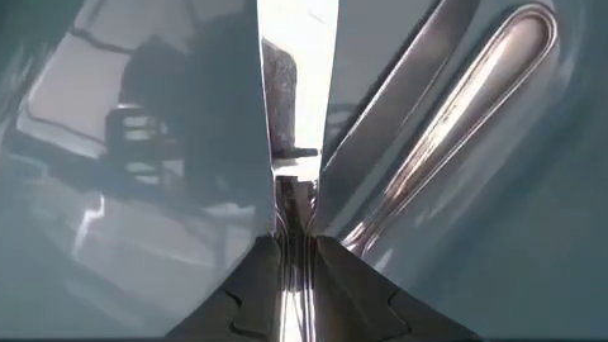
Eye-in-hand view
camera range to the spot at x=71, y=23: 12.1 cm
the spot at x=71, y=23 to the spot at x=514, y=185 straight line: 15.5 cm
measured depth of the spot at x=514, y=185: 14.8 cm
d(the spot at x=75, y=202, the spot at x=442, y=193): 12.6 cm
